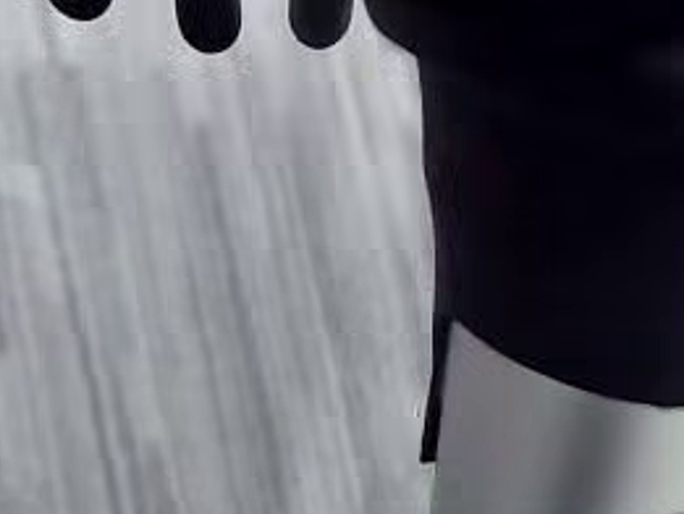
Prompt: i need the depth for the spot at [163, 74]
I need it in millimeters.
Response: about 723 millimetres

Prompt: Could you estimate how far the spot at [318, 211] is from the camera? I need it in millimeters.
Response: about 824 millimetres

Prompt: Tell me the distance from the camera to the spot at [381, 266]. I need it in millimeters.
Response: about 872 millimetres

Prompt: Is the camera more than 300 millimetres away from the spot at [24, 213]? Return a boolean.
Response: true

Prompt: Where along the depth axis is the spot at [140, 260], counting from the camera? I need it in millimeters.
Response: about 702 millimetres

